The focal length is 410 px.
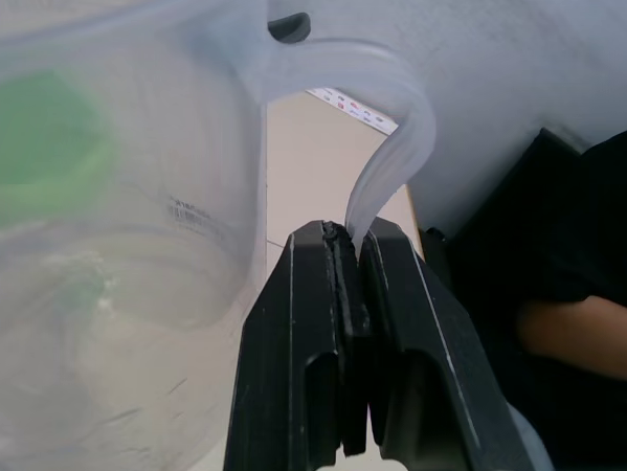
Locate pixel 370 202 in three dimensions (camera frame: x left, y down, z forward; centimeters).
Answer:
(-1.1, -0.6, 7.7)

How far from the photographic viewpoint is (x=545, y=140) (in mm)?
748

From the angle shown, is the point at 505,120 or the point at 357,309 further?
the point at 505,120

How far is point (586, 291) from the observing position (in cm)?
56.0

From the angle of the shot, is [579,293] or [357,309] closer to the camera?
[357,309]

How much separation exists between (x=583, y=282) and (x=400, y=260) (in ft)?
2.056

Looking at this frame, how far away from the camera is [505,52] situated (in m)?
0.622

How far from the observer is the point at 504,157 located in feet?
2.548

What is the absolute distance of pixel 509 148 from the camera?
76.0cm

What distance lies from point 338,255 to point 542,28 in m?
0.701

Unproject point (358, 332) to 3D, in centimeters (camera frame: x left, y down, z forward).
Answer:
(-0.7, 1.4, 6.1)

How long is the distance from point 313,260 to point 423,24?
63.0cm

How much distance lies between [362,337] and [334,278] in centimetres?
1.1

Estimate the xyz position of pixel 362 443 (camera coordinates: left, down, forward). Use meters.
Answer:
(-0.008, 0.034, 0.067)

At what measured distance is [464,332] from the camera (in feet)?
0.198

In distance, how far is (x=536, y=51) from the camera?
2.040 ft

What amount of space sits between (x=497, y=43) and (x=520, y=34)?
3.5cm

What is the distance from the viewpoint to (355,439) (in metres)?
0.066

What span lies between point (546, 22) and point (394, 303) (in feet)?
2.323

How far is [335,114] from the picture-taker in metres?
0.592
